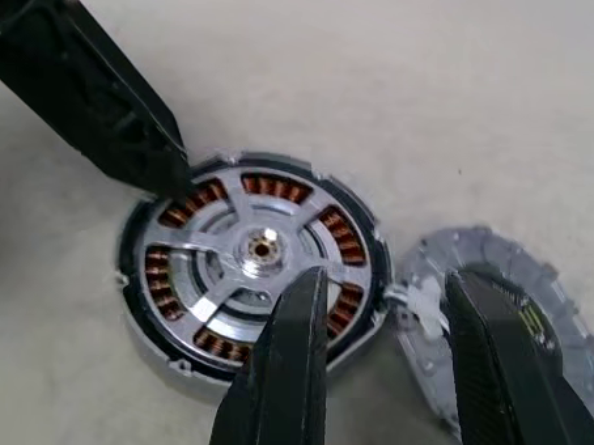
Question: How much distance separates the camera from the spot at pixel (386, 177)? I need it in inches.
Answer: 9.1 in

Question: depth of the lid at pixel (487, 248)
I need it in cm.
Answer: 18.0 cm

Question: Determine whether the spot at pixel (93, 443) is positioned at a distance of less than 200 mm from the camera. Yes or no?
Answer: Yes

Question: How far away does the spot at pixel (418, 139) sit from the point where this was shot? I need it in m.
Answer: 0.253 m

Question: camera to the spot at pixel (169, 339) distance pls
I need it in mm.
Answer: 155 mm

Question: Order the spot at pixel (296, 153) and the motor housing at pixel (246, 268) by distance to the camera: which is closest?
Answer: The motor housing at pixel (246, 268)

